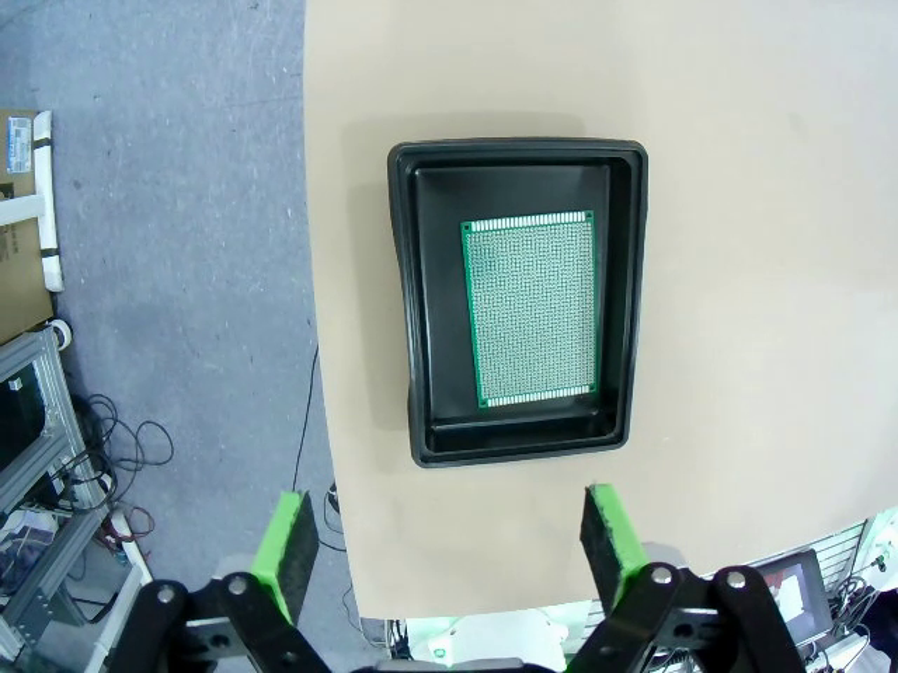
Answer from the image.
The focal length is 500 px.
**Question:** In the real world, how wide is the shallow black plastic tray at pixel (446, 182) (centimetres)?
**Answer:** 13.3

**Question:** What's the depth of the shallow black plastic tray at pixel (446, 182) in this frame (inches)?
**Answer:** 10.7

